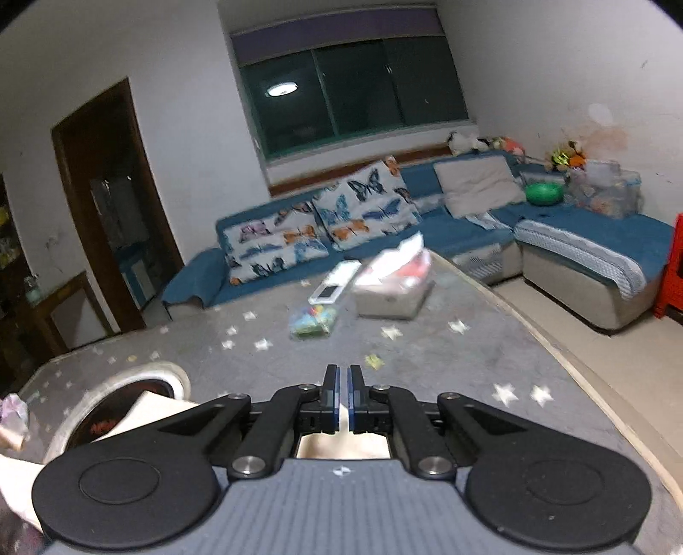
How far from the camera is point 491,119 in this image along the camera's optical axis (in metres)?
2.334

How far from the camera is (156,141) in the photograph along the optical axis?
1.807 metres

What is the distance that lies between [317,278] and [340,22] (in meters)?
2.939

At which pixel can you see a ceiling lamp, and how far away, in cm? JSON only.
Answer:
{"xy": [282, 89], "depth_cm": 240.0}

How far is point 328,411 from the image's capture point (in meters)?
0.090

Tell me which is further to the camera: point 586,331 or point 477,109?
point 477,109

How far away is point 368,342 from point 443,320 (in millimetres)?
105

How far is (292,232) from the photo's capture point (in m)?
1.944

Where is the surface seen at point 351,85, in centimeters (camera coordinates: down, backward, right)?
(-194.0, -246.8, 10.1)

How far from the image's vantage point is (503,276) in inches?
63.57

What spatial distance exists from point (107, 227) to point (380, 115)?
3384 millimetres

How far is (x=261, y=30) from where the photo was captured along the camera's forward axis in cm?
210.3

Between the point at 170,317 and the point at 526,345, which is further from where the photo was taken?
the point at 170,317

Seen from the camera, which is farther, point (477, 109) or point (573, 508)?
point (477, 109)

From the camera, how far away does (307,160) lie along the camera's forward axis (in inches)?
96.76

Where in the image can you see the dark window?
(350, 89)

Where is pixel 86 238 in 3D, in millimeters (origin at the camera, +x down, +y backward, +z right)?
(-473, -1957, -2081)

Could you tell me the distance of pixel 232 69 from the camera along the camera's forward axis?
171.1 cm

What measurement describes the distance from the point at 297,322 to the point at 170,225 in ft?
6.773
